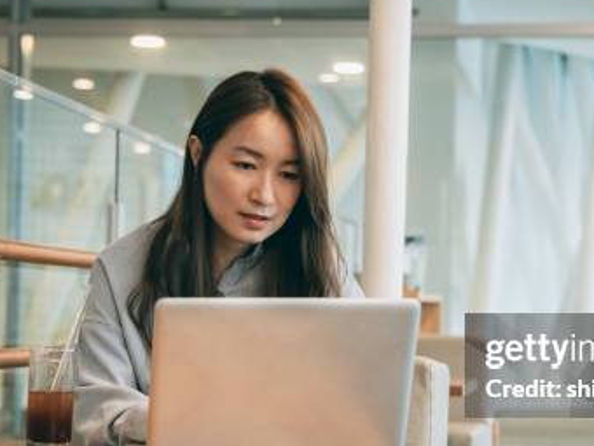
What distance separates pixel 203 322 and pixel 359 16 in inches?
243

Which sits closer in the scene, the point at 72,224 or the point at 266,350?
the point at 266,350

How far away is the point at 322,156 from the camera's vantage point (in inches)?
74.1

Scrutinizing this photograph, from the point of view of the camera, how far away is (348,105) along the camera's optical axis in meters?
7.34

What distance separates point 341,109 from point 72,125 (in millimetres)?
2938

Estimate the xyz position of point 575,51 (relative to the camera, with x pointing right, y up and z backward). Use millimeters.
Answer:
(1686, 1037, -7566)

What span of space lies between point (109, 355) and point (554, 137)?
605cm

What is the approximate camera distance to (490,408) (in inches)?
273

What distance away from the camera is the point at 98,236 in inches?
190

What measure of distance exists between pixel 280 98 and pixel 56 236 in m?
2.96

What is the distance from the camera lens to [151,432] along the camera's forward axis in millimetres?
1471

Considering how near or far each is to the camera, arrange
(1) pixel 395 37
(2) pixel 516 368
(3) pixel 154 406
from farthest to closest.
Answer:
(2) pixel 516 368 > (1) pixel 395 37 > (3) pixel 154 406

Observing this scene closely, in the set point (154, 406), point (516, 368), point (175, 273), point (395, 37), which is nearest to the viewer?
point (154, 406)

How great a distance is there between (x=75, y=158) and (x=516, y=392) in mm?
3368

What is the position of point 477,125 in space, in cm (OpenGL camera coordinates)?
(107, 58, -740)

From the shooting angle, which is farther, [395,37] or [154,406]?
[395,37]

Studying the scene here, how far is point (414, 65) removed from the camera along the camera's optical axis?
733 centimetres

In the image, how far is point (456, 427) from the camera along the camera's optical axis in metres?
4.35

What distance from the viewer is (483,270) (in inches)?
288

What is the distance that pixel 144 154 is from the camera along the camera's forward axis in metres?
5.04

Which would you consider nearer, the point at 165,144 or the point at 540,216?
the point at 165,144

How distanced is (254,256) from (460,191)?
5.46 meters

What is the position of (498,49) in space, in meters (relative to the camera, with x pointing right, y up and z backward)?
(1.20, 1.03, -7.44)
